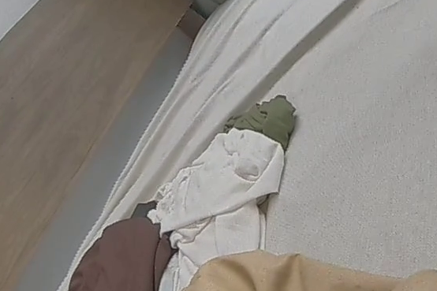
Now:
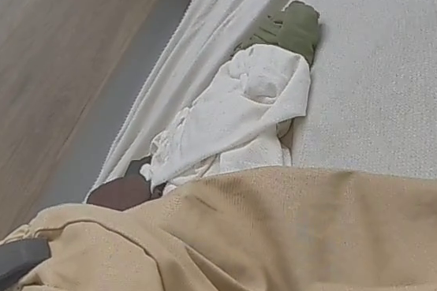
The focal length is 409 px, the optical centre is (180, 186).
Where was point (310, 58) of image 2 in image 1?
[285, 145]
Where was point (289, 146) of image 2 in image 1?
[264, 212]
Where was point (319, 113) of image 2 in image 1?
[287, 191]
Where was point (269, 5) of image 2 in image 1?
[257, 88]
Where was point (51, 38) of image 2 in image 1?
[64, 81]
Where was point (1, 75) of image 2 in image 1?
[18, 112]
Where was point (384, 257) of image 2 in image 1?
out of view
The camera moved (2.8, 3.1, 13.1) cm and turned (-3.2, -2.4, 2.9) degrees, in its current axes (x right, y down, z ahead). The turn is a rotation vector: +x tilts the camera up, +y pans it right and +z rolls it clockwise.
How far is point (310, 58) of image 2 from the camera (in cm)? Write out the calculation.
Same point in image 1: (285, 145)
Lens distortion: too large to triangulate
Depth by eye ≈ 35.5 cm
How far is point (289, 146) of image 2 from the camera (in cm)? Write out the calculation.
Same point in image 1: (264, 212)
Lens distortion: small
Without the rotation = (264, 212) rotated by (3.2, 2.4, -2.9) degrees = (283, 185)
Shift in y = 185 − 146 = 39 px
Pixels from centre = 185 − 186 = -1 px
Depth = (focal length × move down − pixels from centre × move ahead) ÷ shift = (409 × 3.1 − (-1) × 13.1) ÷ 39 = (1267.9 − (-13.1)) ÷ 39 = 1281 ÷ 39 = 32.8 cm
